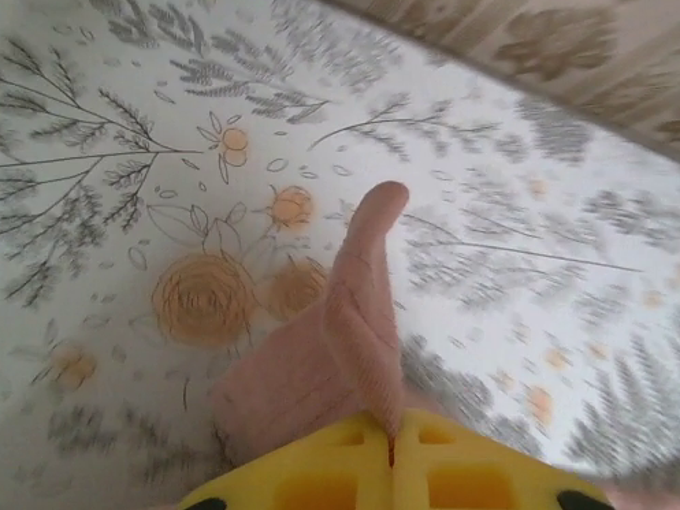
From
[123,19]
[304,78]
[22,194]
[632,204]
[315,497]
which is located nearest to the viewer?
[315,497]

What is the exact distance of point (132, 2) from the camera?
230 mm

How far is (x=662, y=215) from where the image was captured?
0.34 meters

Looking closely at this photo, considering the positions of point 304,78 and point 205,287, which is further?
point 304,78

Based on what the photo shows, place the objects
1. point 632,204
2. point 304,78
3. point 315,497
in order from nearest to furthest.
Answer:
point 315,497 < point 304,78 < point 632,204

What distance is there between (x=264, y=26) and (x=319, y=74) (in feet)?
0.11

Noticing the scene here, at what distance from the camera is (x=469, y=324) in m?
0.27

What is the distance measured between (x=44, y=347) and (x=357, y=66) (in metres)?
0.18

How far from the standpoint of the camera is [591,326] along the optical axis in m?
0.30

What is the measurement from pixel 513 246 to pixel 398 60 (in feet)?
0.39

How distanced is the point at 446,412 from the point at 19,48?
0.784ft

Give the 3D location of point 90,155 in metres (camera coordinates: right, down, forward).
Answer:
(-0.098, -0.039, 0.216)

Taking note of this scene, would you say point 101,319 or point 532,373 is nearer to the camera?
point 101,319

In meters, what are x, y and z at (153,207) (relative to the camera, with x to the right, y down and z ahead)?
(-0.075, -0.020, 0.222)

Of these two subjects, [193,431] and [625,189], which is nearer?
[193,431]

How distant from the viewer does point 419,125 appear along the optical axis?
0.903 ft

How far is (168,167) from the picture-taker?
226 mm

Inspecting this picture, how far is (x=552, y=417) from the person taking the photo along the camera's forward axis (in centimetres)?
27.8

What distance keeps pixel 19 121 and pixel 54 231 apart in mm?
44

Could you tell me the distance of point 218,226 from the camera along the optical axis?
0.23 meters

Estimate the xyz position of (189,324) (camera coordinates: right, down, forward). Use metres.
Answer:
(-0.060, 0.028, 0.220)

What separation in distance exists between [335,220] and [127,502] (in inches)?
5.48

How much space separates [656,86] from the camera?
31.1 cm
